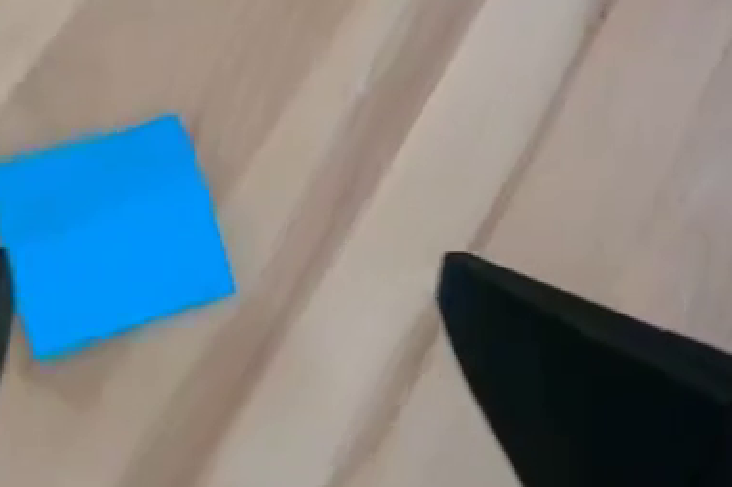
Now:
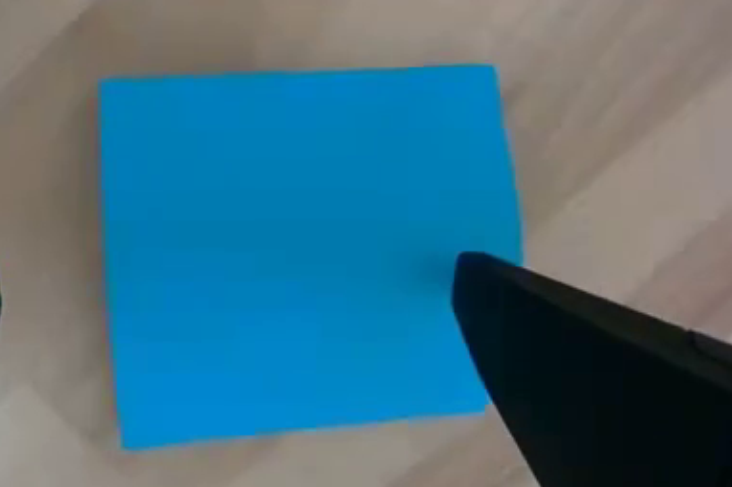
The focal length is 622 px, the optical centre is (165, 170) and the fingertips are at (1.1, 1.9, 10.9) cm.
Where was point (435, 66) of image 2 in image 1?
[150, 121]
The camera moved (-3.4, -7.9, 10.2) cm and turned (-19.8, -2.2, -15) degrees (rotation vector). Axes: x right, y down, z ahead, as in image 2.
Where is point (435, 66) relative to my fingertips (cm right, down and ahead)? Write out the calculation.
Match in image 1: (150, 121)
Lens distortion: small
With the camera's turn undone = (150, 121) rotated by (19.8, 2.2, 15) degrees = (218, -108)
Parallax in x = 218 − 435 = -217 px
Pixels from centre = 218 − 165 = 53 px
Depth = (focal length × move right − pixels from centre × move ahead) ÷ parallax = (622 × (-3.4) − 53 × 10.2) ÷ (-217) = (-2114.8 − 540.6) ÷ (-217) = -2655.4 ÷ (-217) = 12.2 cm
Right of the camera = (x − centre x) × depth ÷ focal length = (435 − 165) × 12.2 ÷ 622 = 5.3 cm
Down from the camera = (y − centre y) × depth ÷ focal length = (66 − 170) × 12.2 ÷ 622 = -2.0 cm
Offset = (right, down, depth) − fingertips = (5.3, -2.0, 12.2) − (1.1, 1.9, 10.9) = (4.2, -3.9, 1.3) cm
If I closed now, would that point be between the fingertips? no
